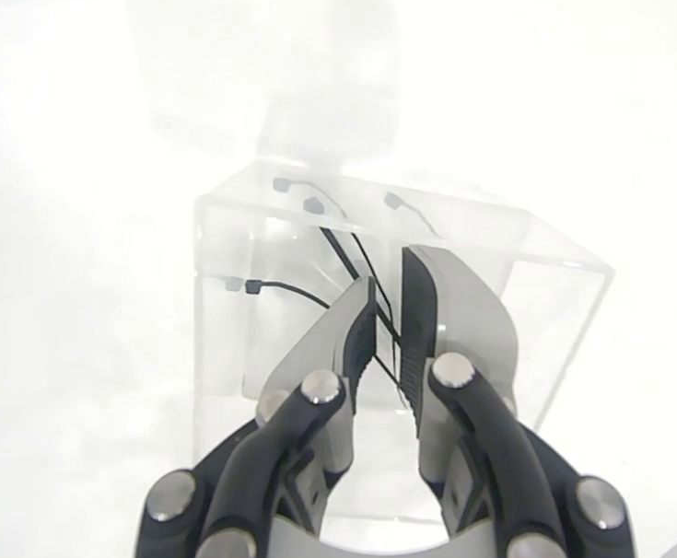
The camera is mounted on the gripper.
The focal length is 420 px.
how much further back is the spot at pixel (417, 342) compared to the spot at pixel (599, 540)
Use metres. Round it. Number only. 0.04
What's the depth to the spot at pixel (636, 378)? Use metres. Round it. Number only. 0.15
Distance between the spot at pixel (359, 33) and the spot at pixel (9, 124) please
Use metres. Round it. Number only. 0.10
Which one is farther, camera-wise: the spot at pixel (107, 176) or the spot at pixel (359, 33)? spot at pixel (107, 176)
distance camera the spot at pixel (233, 338)
Use metres. Round it. Number only. 0.15
